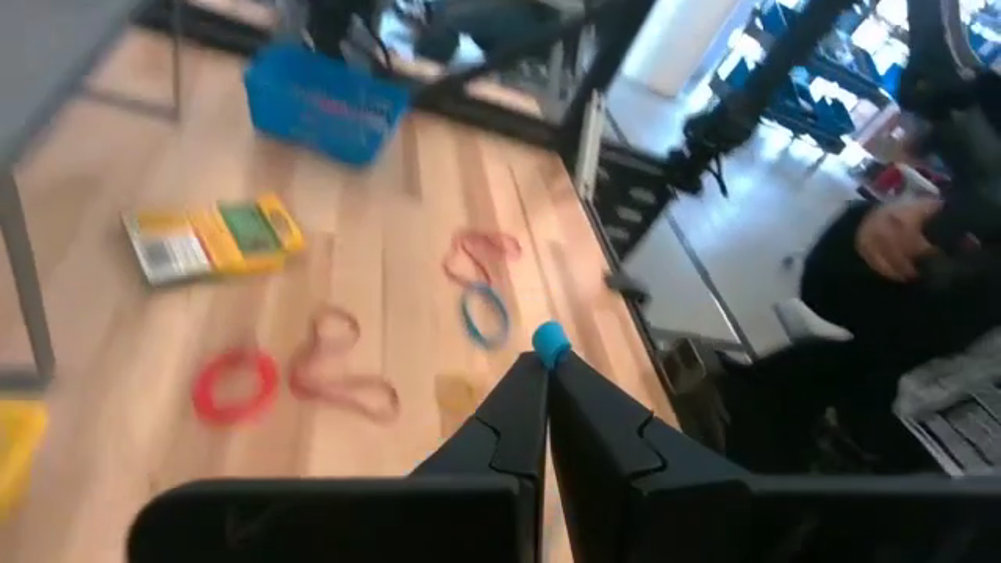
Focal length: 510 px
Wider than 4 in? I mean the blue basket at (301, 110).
Yes
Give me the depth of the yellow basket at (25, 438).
8 in or so.
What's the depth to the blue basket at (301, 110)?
It's 20 in away.
